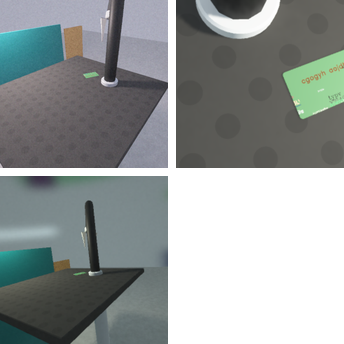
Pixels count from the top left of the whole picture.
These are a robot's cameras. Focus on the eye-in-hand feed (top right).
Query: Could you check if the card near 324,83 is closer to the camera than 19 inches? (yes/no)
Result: yes
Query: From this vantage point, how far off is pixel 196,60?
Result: ~32.5 centimetres
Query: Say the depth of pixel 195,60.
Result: ~32.5 centimetres
